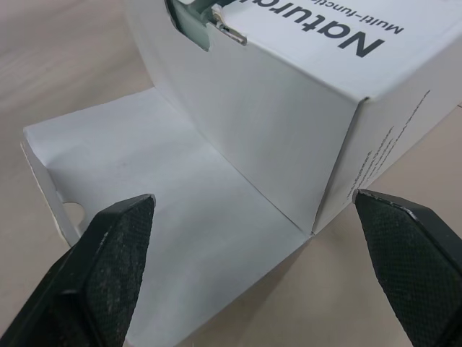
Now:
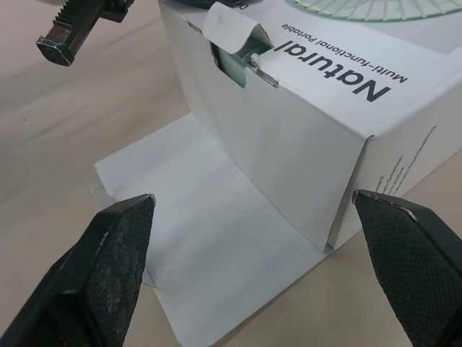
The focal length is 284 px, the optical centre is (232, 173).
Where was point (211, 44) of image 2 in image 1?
[170, 3]
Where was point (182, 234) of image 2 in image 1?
hidden
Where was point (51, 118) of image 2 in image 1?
out of view
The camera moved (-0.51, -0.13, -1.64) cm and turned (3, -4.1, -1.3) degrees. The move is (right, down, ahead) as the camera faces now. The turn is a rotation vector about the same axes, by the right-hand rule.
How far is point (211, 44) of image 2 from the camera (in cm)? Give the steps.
Match in image 1: (170, 3)
Lens distortion: small
With the camera's turn undone = (170, 3) rotated by (-3, 4.1, 1.3) degrees = (196, 23)
Parallax in y = 23 - 44 = -21 px
Pixels from centre = 23 - 173 = -150 px
Depth = (focal length * move down - pixels from centre * move ahead) / parallax = (284 * (-0.13) - (-150) * (-1.64)) / (-21) = (-36.92 - 246) / (-21) = -282.92 / (-21) = 13.5 cm
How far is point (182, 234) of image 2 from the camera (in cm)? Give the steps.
Match in image 1: hidden, so can't triangulate
Estimated depth ~ 15.2 cm
